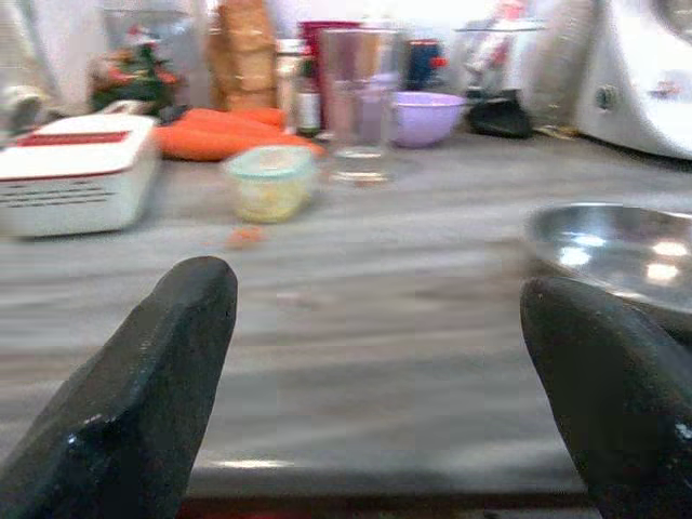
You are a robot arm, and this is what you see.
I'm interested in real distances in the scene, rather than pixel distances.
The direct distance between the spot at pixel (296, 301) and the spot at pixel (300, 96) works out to 46 centimetres.
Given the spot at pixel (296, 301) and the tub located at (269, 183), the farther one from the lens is the tub located at (269, 183).
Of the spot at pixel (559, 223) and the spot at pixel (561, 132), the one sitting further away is the spot at pixel (561, 132).
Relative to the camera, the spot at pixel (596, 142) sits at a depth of 64 centimetres.
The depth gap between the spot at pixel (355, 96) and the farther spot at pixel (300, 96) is 22 centimetres.
